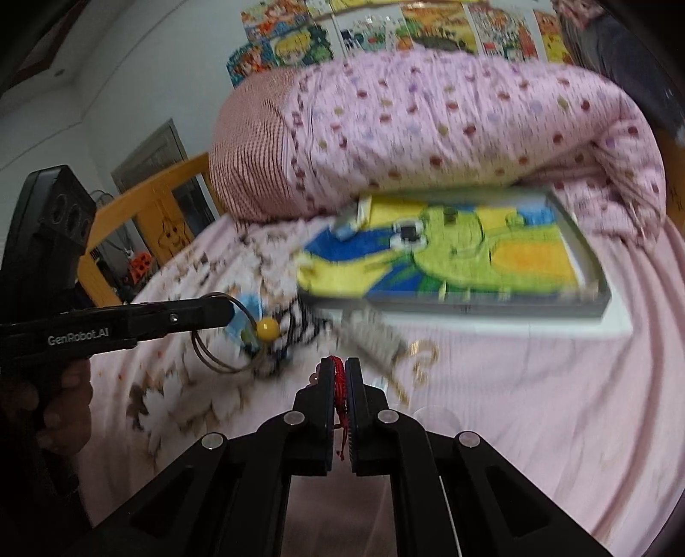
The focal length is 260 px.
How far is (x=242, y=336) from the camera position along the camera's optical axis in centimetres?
27.8

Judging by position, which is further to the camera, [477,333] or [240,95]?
[240,95]

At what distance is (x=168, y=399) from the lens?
0.804 feet

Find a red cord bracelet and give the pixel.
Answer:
(339, 377)

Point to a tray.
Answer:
(595, 300)

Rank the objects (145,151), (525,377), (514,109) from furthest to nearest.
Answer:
(145,151) > (514,109) > (525,377)

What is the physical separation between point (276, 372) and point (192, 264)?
0.359 metres

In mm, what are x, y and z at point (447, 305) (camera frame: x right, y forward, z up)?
(99, 226, -6)

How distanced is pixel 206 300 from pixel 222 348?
0.127 m

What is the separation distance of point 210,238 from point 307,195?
0.256m

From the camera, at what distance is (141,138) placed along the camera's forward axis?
109.6 cm

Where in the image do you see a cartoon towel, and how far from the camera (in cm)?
(450, 261), 29.9 cm

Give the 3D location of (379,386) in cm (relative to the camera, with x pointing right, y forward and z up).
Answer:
(3.5, 21.1, -7.4)

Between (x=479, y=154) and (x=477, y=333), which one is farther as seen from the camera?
(x=479, y=154)

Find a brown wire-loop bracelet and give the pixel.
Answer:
(218, 330)

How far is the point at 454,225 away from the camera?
0.350m

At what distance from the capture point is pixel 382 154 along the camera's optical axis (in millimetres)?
329

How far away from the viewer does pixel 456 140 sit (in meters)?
0.282

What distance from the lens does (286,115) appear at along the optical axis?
385mm

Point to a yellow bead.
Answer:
(268, 329)

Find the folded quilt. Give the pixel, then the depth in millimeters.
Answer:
[450, 124], 278 millimeters

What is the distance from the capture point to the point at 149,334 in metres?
0.152

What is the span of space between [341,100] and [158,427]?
1.787 ft
